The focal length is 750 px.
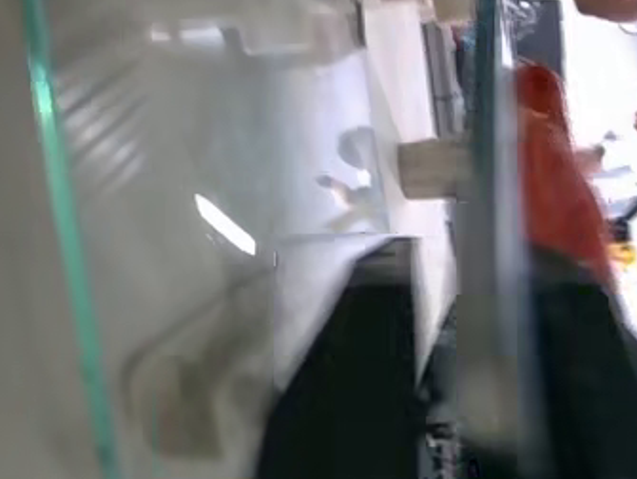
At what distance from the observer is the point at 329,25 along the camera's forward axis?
12.69 inches

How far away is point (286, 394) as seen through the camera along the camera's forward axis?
71 mm

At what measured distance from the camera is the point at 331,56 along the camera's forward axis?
323 mm

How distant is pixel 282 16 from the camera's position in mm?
260

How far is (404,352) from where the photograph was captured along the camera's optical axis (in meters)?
0.070

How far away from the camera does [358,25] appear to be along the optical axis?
372mm

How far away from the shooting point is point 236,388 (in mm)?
208

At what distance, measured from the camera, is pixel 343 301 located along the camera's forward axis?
0.079 m

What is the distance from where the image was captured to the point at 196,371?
0.191 m

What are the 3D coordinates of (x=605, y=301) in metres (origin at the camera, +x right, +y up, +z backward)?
(0.028, -0.006, -0.071)
